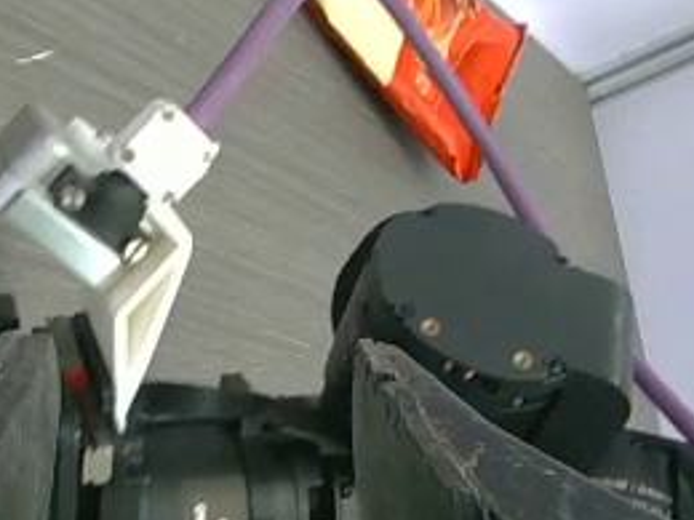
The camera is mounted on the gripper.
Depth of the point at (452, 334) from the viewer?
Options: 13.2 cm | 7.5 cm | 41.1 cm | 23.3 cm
23.3 cm
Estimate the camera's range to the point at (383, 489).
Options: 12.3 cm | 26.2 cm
12.3 cm
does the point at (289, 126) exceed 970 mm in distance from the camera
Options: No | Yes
No
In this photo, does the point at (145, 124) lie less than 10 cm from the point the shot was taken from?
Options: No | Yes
No
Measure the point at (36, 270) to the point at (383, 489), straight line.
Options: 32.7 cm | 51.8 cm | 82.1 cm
32.7 cm
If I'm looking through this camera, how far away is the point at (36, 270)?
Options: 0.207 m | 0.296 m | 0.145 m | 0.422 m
0.422 m
